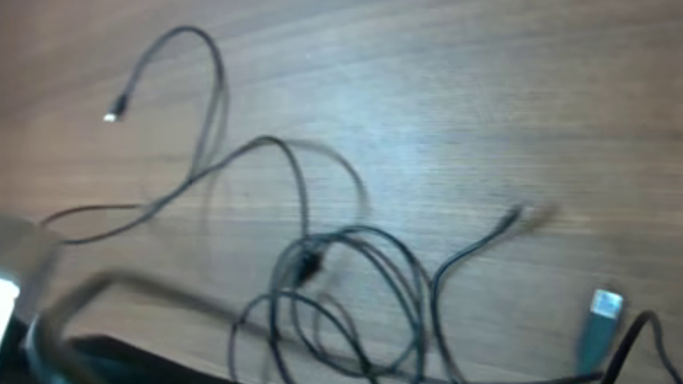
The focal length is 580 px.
Identify whichever of the point at (x=32, y=134) and the point at (x=271, y=150) lies farther from the camera. Answer in a sentence. -> Of the point at (x=32, y=134) and the point at (x=271, y=150), the more remote from the camera is the point at (x=32, y=134).
Identify whichever of the point at (x=493, y=328) and the point at (x=248, y=258) lies farther from the camera. Answer in a sentence. -> Of the point at (x=493, y=328) and the point at (x=248, y=258), the more remote from the camera is the point at (x=248, y=258).
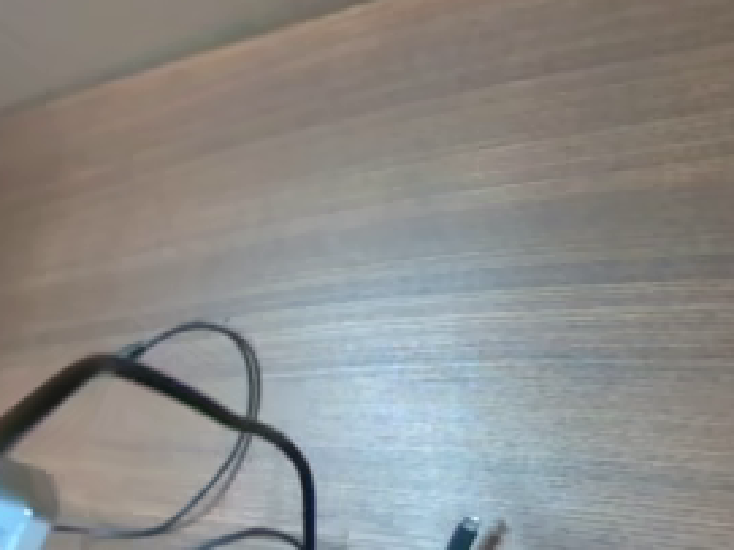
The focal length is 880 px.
Identify whichever of the point at (x=253, y=245) and the point at (x=17, y=364) lies farther from the camera. Answer in a sentence. -> Of the point at (x=253, y=245) and the point at (x=17, y=364), the more remote from the camera is the point at (x=17, y=364).
Identify whichever of the point at (x=288, y=505) and the point at (x=104, y=331) lies farther from the camera. Answer in a sentence. -> Of the point at (x=288, y=505) and the point at (x=104, y=331), the more remote from the camera is the point at (x=104, y=331).
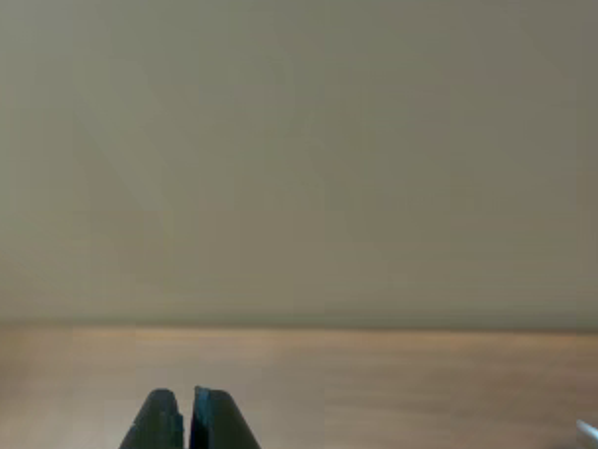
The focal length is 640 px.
Identify whichever of the point at (x=136, y=290) and the point at (x=469, y=396) lies farther from the camera. Answer in a sentence. -> Of the point at (x=136, y=290) and the point at (x=469, y=396), the more remote from the camera is the point at (x=136, y=290).
Identify whichever of the point at (x=475, y=75) and the point at (x=376, y=178) lies farther from the camera. Answer in a sentence. -> Of the point at (x=475, y=75) and the point at (x=376, y=178), the more remote from the camera is the point at (x=376, y=178).
